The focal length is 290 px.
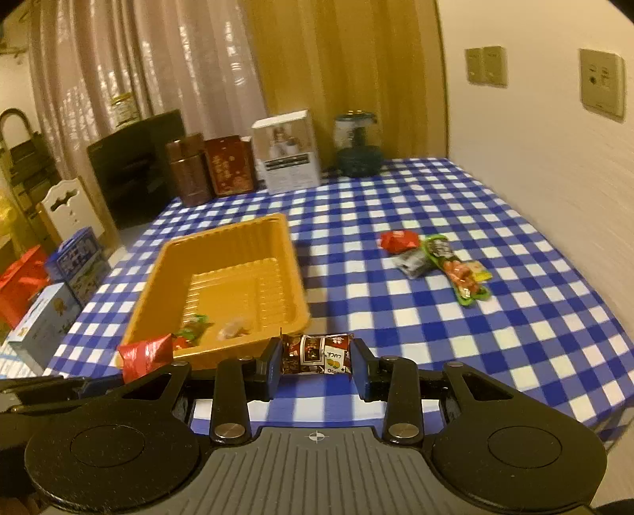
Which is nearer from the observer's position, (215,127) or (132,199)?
(132,199)

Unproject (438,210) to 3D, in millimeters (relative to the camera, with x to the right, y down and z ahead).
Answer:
(241, -124, 536)

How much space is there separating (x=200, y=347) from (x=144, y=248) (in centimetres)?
46.1

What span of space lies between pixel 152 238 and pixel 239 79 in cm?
120.8

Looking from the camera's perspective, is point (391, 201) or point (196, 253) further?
point (391, 201)

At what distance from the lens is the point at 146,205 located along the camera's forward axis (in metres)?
0.955

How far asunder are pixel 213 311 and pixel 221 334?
0.068m

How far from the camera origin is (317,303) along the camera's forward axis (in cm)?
38.2

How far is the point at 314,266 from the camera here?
449 millimetres

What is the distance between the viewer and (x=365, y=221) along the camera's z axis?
54.2 centimetres

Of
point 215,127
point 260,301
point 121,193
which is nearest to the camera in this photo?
point 260,301

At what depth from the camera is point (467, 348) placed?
281 mm

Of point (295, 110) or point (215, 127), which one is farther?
point (215, 127)

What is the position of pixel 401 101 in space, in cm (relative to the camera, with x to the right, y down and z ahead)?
(24.2, -48.4, 70.6)

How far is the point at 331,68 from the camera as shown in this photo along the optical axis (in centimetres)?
65.4

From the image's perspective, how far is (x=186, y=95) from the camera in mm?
1376

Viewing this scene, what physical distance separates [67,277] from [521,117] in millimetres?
1294

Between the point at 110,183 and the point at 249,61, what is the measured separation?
97.7 centimetres

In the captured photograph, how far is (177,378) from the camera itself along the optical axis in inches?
3.03

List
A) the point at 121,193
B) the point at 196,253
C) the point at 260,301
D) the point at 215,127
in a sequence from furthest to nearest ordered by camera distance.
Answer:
the point at 215,127
the point at 121,193
the point at 196,253
the point at 260,301

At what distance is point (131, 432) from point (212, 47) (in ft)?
5.982

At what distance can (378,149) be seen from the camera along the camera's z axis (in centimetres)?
69.7

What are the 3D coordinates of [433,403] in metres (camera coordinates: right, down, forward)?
(0.100, 0.109, 0.220)
